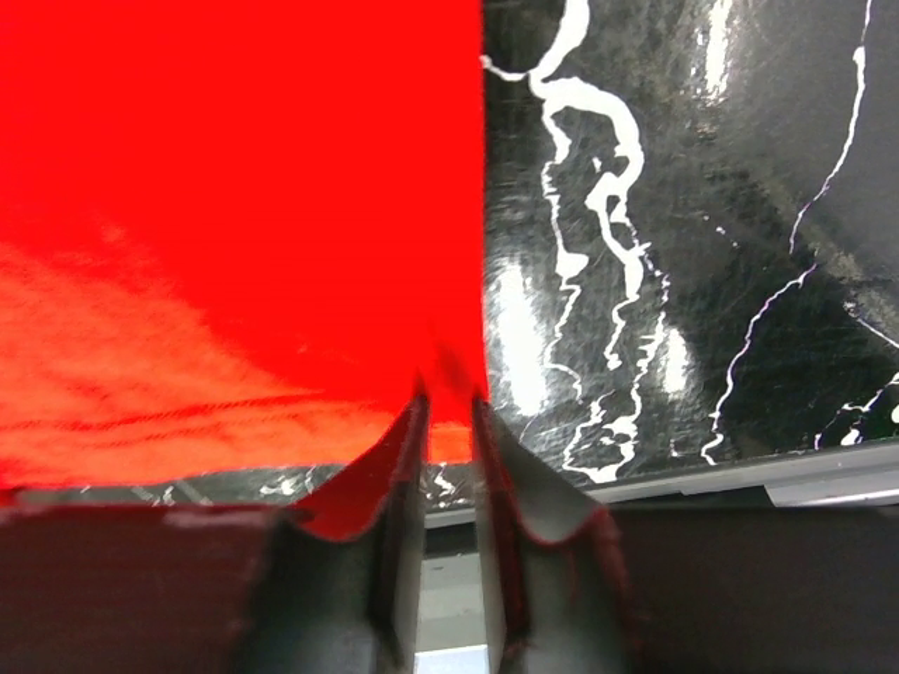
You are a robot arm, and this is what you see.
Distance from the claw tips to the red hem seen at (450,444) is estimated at 0.021 metres.
